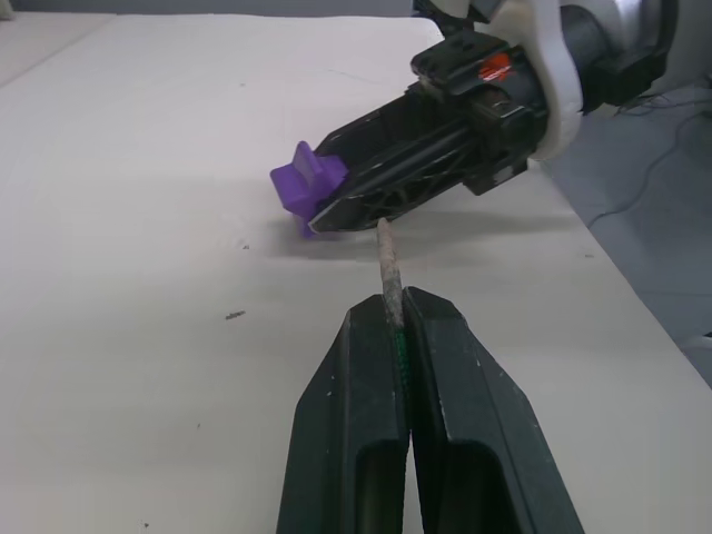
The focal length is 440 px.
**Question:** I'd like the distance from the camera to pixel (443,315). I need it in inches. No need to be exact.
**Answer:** 3 in

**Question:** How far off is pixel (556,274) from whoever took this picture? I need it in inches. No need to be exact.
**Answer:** 8 in

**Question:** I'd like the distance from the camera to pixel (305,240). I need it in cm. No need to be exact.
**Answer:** 21 cm

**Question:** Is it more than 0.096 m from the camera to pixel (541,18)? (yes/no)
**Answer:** Yes

